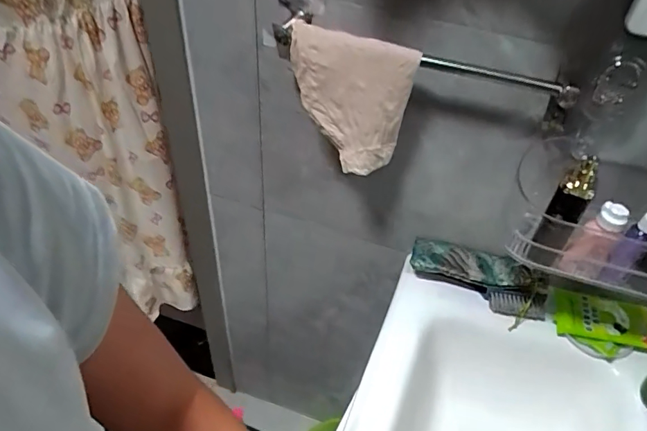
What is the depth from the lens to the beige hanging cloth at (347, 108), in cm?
61.0
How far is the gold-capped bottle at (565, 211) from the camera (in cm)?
56.5
